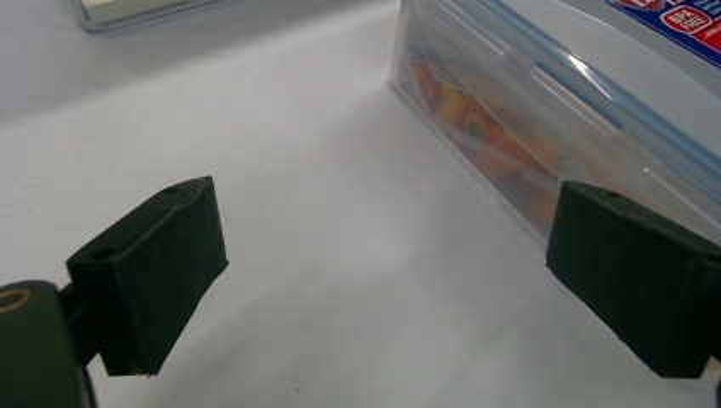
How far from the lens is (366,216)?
149 mm

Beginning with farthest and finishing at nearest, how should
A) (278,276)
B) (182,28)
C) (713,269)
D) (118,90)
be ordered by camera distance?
(182,28) → (118,90) → (278,276) → (713,269)

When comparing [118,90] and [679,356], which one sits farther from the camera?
[118,90]

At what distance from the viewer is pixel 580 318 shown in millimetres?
134

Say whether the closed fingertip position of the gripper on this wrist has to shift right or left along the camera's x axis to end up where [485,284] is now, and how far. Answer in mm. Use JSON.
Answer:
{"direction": "right", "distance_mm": 37}

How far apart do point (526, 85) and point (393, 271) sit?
0.082 m

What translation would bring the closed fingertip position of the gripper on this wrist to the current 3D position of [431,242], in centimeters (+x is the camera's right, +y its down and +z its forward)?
(1.8, 0.9, 3.3)

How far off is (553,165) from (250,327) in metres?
0.122

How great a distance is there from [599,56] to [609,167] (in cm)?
3.5

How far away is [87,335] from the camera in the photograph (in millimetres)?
60

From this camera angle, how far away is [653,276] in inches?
2.76

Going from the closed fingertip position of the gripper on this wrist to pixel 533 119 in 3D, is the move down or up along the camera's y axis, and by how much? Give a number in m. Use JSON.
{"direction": "up", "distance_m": 0.037}

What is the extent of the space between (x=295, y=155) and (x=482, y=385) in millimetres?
113

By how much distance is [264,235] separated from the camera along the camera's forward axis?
0.139 metres

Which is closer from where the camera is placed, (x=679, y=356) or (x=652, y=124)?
(x=679, y=356)

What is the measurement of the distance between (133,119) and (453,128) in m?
0.146

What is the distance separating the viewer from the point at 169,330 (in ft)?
0.231

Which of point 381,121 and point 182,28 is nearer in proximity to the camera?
point 381,121

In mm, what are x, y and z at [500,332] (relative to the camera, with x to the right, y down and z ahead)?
(50, 45, 128)

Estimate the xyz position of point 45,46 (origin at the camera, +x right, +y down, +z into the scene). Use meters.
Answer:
(-0.157, -0.078, 0.183)

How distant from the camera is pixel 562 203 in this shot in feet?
0.301

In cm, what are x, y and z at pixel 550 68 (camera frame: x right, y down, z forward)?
(6.3, -4.5, 12.1)

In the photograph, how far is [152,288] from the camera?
66 millimetres

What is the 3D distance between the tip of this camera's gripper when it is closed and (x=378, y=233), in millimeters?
33

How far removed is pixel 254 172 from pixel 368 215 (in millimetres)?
51

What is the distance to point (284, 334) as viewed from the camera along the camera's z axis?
12.0 cm

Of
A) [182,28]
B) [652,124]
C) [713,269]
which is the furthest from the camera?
[182,28]
